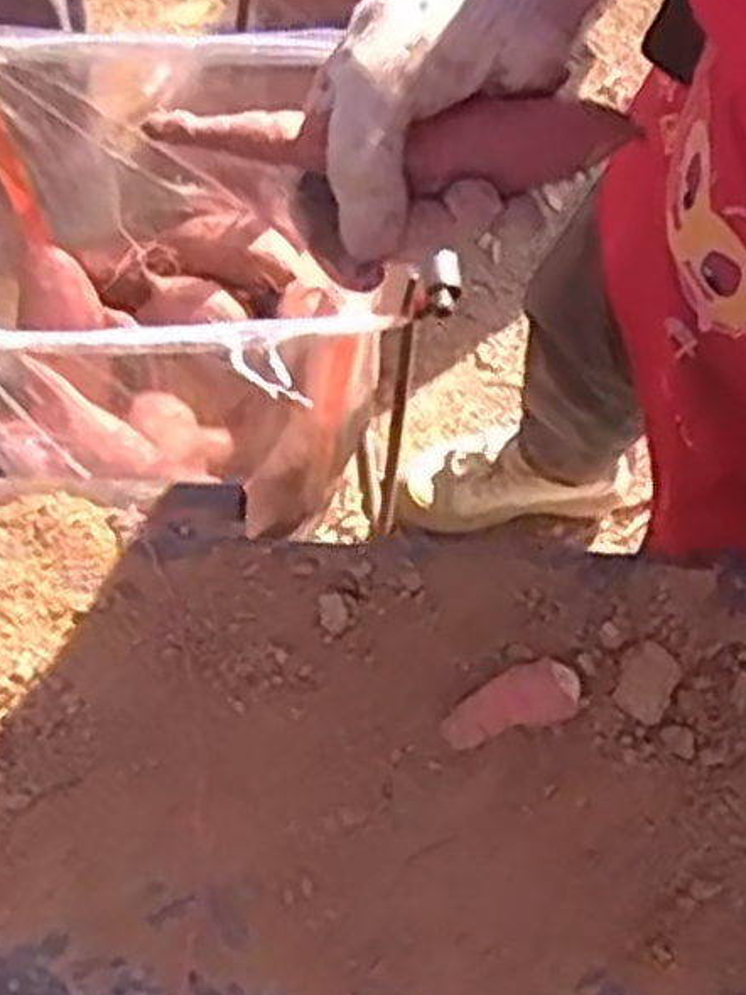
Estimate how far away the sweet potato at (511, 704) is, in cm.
37.0
